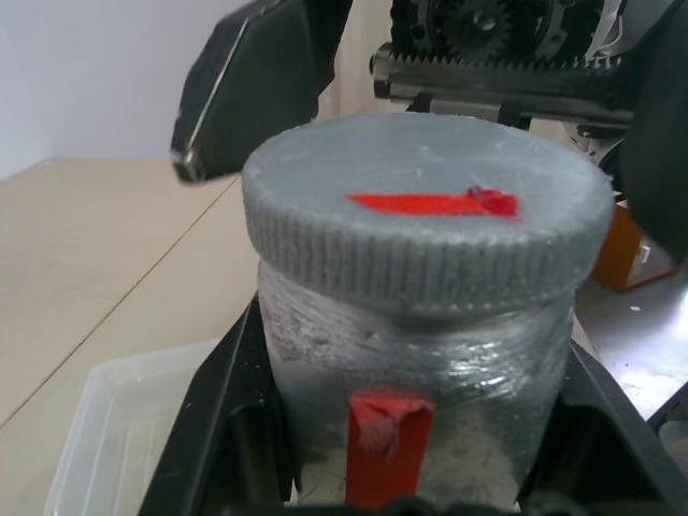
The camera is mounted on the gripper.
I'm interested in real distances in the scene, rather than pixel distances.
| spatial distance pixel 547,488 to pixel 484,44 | 96mm |
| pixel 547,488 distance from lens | 65mm |
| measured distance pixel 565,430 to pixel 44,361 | 375mm |
